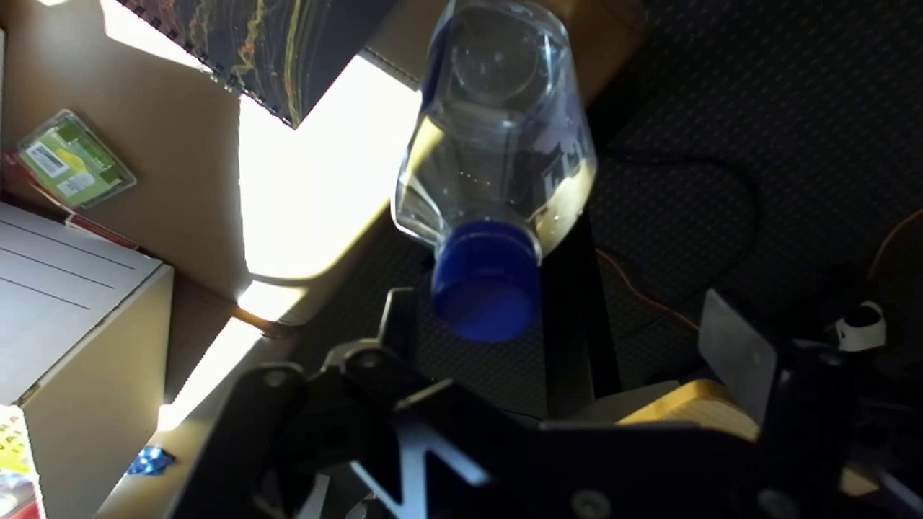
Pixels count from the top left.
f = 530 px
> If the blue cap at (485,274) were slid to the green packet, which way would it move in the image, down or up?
up
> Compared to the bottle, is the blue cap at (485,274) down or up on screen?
down
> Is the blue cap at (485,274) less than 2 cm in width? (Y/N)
N
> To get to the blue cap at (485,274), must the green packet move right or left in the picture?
right
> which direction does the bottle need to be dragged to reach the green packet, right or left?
left
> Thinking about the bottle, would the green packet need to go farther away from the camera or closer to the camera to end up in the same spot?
closer
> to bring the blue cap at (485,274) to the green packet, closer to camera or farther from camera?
farther
